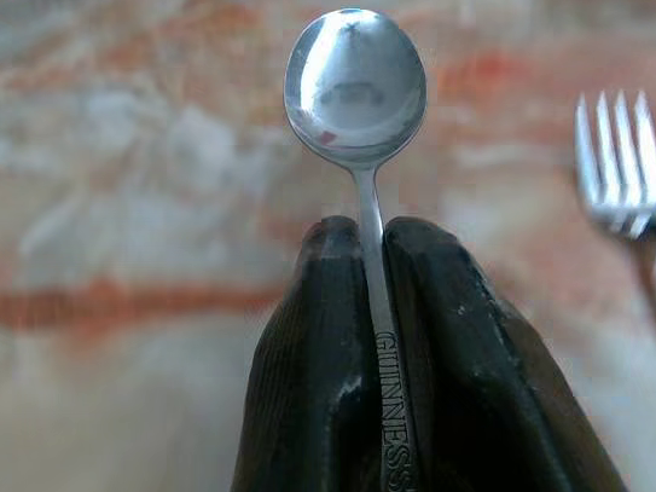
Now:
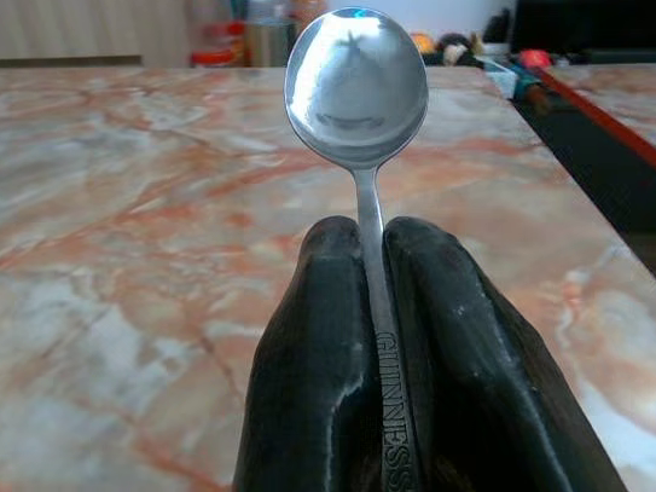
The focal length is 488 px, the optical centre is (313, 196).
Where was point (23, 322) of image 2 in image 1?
[87, 130]
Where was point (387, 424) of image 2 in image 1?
on the gripper
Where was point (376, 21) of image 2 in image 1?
moved
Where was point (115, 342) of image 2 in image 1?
[203, 138]
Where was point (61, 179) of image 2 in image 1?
[83, 2]
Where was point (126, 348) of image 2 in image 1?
[218, 142]
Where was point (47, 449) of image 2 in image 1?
[159, 242]
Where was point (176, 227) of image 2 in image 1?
[236, 29]
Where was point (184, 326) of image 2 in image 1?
[281, 116]
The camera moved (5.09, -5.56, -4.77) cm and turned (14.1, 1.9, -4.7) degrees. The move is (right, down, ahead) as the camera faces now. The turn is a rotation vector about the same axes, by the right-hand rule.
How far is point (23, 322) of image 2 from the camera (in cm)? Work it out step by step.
In image 1: (87, 130)
Lens distortion: small
Without the rotation = (87, 130) rotated by (-14.1, -1.9, 4.7) degrees = (70, 231)
Disparity in y = 231 - 322 = -91 px
Pixels from centre = 231 - 196 = 35 px
Depth = (focal length * move down - pixels from centre * move ahead) / disparity = (488 * (-5.56) - 35 * (-4.77)) / (-91) = (-2713.28 - (-166.95)) / (-91) = -2546.33 / (-91) = 28.0 cm
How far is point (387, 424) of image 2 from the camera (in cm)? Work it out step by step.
In image 1: it moves with the camera, so can't triangulate
Depth by eye ~ 6.7 cm
